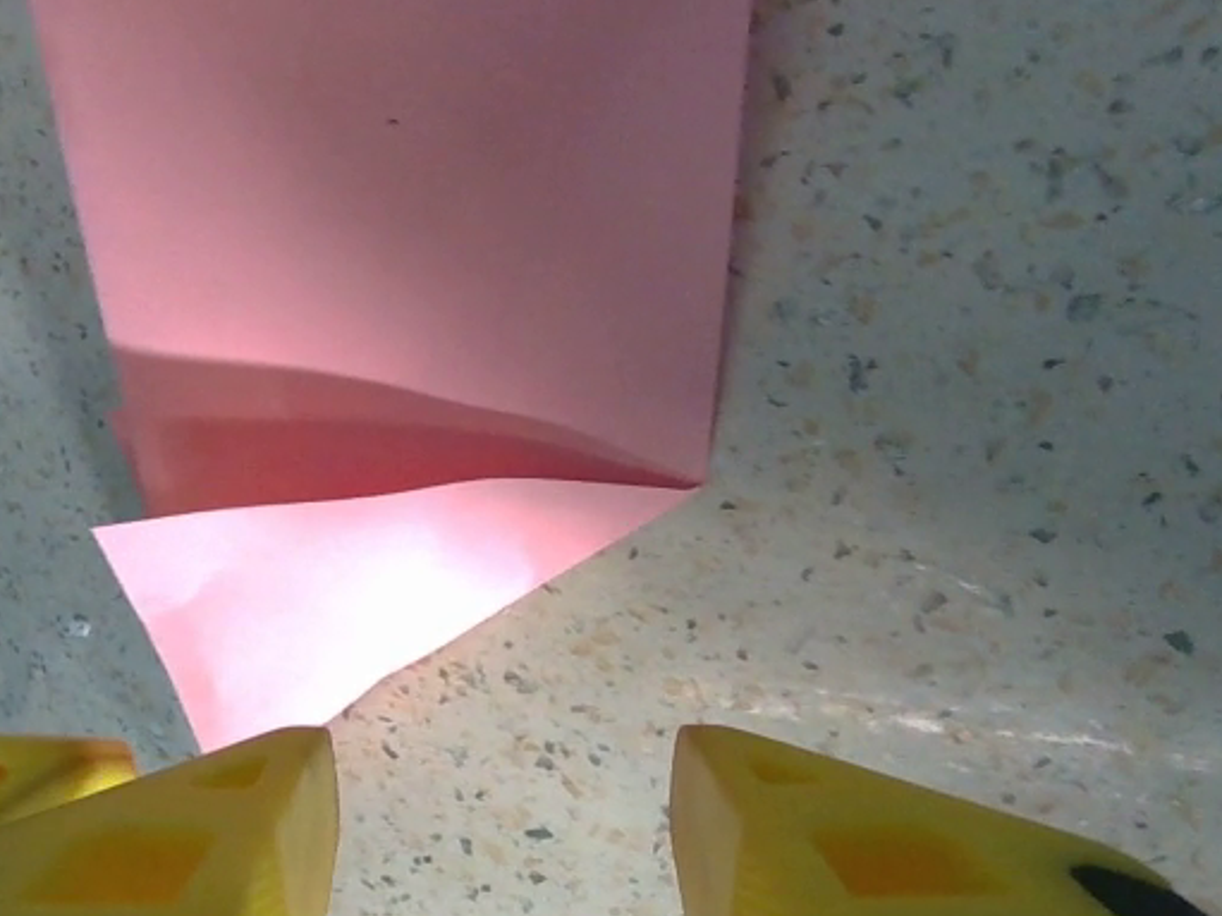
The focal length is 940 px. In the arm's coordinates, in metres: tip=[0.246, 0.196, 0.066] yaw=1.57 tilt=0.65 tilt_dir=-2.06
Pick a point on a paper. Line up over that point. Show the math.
Paper: pixel (398, 99)
Going straight down, the gripper lands at: (711, 603)
Gap right in the image ≈ -0.053 m
Gap up in the image ≈ 0.076 m
Image right, in the arm's axes = (cos(yaw), sin(yaw)) = (cos(1.57), sin(1.57)) = (0.001, 1.000)
Image up, in the arm's axes = (-sin(yaw), cos(yaw)) = (-1.000, 0.001)
Move = gap right * image right + gap up * image up = -0.053 * (0.001, 1.000) + 0.076 * (-1.000, 0.001) = (-0.076, -0.053) m
New position = tip + move = (0.246, 0.196) + (-0.076, -0.053) = (0.170, 0.143) m
Length of the move = sqrt((-0.076)^2 + (-0.053)^2) = 0.093 m
Lined up before moving (within 0.02 m)? 0.093 >= 0.02, so no
